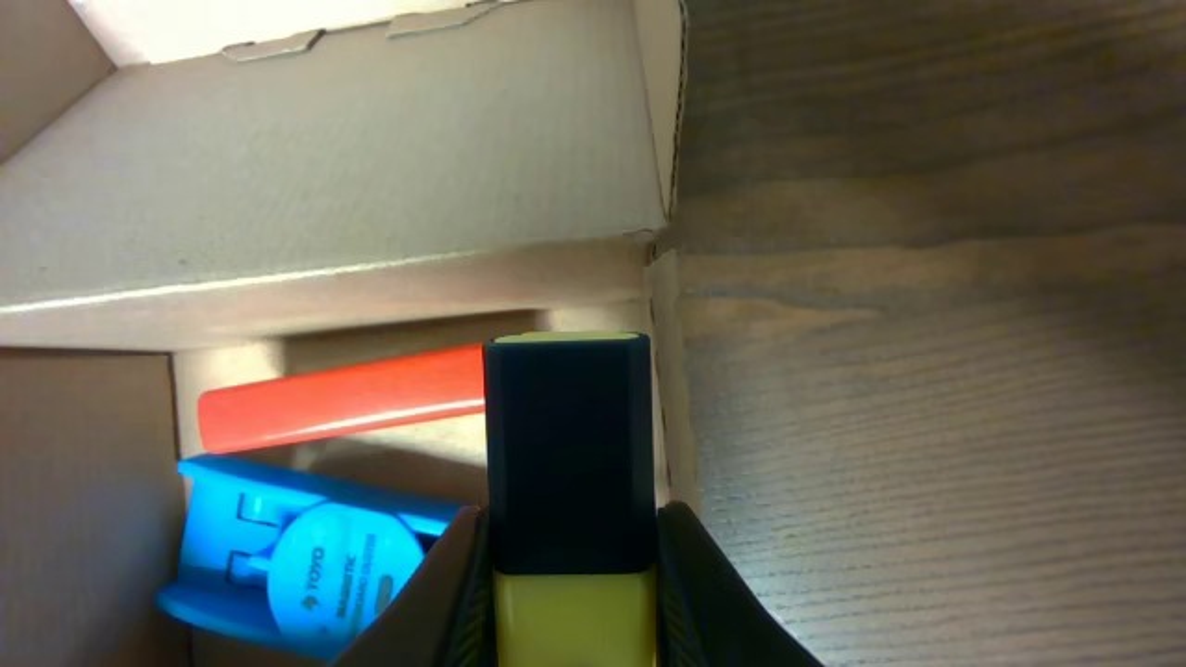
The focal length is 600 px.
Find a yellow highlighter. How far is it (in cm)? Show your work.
Position in the image: (569, 456)
Edge pixels: (492, 502), (653, 498)
Span in pixels = √((653 − 492)² + (502 − 498)²) = 161 px
True span ≈ 2.2 cm
Depth = focal length × true span / span in pixels = 600 × 2.2 / 161 = 8.2 cm
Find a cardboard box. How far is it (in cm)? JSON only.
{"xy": [367, 197], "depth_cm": 13.2}
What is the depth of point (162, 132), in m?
0.173
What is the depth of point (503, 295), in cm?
16.9
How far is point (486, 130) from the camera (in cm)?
14.4
